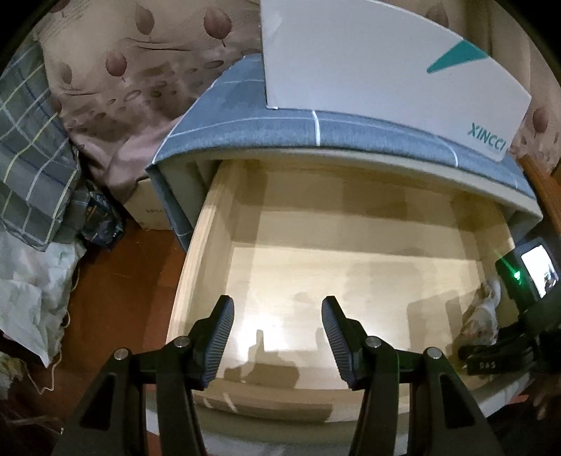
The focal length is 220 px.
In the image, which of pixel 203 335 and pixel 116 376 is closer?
pixel 116 376

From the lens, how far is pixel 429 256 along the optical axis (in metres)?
0.245

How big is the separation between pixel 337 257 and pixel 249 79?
0.832ft

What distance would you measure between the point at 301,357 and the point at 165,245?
1.961ft

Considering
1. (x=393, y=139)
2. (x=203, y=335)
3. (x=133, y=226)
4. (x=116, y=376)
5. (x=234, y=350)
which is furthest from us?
(x=133, y=226)

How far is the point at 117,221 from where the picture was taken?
63.5cm

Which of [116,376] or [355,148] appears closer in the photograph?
[116,376]

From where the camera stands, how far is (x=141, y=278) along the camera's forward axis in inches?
22.98

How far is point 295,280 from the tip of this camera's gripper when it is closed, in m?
0.112

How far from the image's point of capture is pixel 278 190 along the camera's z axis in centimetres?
30.2

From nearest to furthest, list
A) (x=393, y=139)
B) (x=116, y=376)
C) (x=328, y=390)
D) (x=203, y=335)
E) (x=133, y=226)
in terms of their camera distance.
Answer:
(x=116, y=376), (x=203, y=335), (x=393, y=139), (x=328, y=390), (x=133, y=226)

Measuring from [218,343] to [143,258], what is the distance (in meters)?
0.675

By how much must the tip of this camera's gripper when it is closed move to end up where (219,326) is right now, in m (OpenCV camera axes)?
(-0.026, 0.005, -0.038)

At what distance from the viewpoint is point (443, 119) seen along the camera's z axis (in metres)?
0.138

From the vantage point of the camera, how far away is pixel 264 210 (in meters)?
0.287

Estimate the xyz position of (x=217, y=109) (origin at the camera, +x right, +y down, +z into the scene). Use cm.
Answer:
(-5.8, -12.9, 17.7)

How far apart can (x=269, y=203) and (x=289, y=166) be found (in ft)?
0.223

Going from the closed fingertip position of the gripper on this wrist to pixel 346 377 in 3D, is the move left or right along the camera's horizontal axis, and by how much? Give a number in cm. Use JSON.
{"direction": "right", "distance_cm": 2.8}

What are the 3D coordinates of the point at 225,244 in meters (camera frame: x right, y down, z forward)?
(-0.058, 0.004, 0.240)

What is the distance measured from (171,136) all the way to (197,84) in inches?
15.11

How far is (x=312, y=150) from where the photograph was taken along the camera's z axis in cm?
14.1

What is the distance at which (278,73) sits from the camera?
0.457 feet

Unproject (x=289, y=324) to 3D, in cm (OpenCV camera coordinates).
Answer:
(1.3, 8.8, 21.6)

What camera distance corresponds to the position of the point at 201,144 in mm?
140

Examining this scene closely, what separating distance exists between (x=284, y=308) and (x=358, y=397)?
123 mm

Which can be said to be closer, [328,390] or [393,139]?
[393,139]

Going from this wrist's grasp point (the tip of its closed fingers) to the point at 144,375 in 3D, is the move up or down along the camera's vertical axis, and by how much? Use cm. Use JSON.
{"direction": "down", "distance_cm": 1.8}
